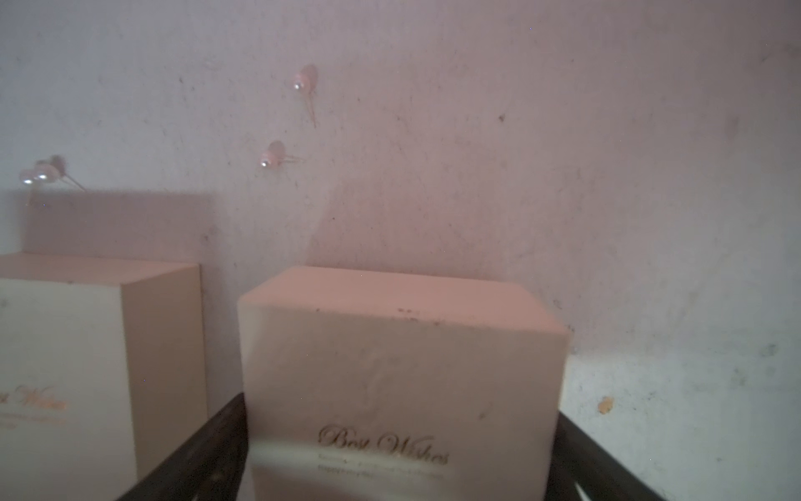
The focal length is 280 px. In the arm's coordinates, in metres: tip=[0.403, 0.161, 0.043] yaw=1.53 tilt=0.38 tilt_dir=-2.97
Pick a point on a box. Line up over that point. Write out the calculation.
Box: pixel (401, 437)
Spot straight below the gripper: (389, 410)
Error right in the image ~ 0.005 m
Error up in the image ~ 0.002 m
Image right, in the arm's axes = (cos(yaw), sin(yaw)) = (cos(1.53), sin(1.53)) = (0.041, 0.999)
Image up, in the arm's axes = (-sin(yaw), cos(yaw)) = (-0.999, 0.041)
Move = error right * image right + error up * image up = 0.005 * (0.041, 0.999) + 0.002 * (-0.999, 0.041) = (-0.002, 0.005) m
New position = tip + move = (0.403, 0.161) + (-0.002, 0.005) = (0.401, 0.166) m
Length of the move = sqrt((-0.002)**2 + 0.005**2) = 0.005 m
Already lined up (within 0.02 m)? 0.005 < 0.02, so yes
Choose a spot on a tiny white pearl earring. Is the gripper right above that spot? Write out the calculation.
Tiny white pearl earring: pixel (304, 82)
Spot straight below the gripper: (389, 410)
Error right in the image ~ -0.036 m
Error up in the image ~ 0.110 m
Image right, in the arm's axes = (cos(yaw), sin(yaw)) = (cos(1.53), sin(1.53)) = (0.041, 0.999)
Image up, in the arm's axes = (-sin(yaw), cos(yaw)) = (-0.999, 0.041)
Move = error right * image right + error up * image up = -0.036 * (0.041, 0.999) + 0.110 * (-0.999, 0.041) = (-0.111, -0.031) m
New position = tip + move = (0.403, 0.161) + (-0.111, -0.031) = (0.292, 0.130) m
Length of the move = sqrt((-0.111)**2 + (-0.031)**2) = 0.115 m
Lined up (within 0.02 m)? 0.115 >= 0.02, so no
